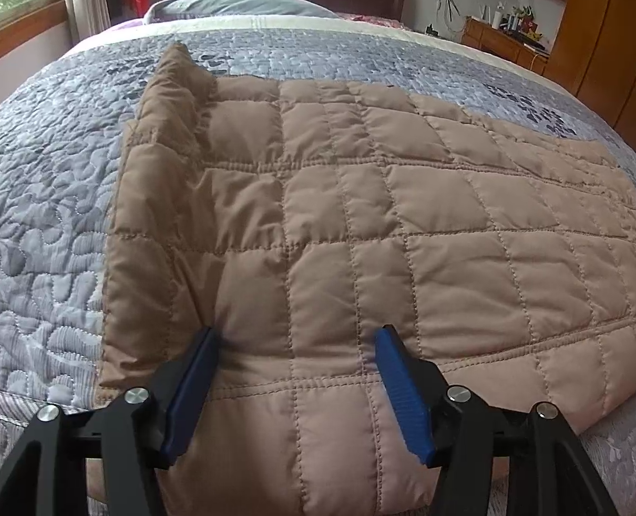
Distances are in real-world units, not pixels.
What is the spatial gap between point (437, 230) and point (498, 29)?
10.158ft

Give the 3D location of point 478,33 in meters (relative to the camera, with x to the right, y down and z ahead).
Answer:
(1.486, -1.974, 2.106)

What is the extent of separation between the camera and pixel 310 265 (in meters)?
0.12

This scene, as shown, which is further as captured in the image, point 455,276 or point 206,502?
point 455,276

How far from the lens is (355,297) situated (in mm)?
119

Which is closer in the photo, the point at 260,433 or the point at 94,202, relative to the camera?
the point at 260,433

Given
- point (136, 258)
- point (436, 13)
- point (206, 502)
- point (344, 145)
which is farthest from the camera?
point (436, 13)

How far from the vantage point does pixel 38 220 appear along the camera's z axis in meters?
0.16

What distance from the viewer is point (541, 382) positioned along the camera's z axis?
10.6cm

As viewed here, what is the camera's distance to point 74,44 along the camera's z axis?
1110 mm

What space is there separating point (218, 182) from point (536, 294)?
0.16 metres

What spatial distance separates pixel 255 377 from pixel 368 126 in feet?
0.52

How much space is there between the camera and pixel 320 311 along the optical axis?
0.381 ft

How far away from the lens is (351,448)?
9.2 cm

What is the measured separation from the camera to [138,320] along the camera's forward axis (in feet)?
0.32

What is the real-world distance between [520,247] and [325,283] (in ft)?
0.34

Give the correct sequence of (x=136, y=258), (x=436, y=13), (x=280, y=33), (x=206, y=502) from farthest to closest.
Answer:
(x=436, y=13), (x=280, y=33), (x=136, y=258), (x=206, y=502)

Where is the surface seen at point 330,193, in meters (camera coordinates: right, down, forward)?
(0.006, -0.030, 0.148)

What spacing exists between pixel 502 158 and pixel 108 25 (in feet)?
7.10

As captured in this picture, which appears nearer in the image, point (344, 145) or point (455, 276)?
point (455, 276)

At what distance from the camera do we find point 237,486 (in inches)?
3.24

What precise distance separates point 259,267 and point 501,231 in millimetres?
121

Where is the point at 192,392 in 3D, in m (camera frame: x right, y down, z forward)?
(-0.034, 0.038, 0.080)
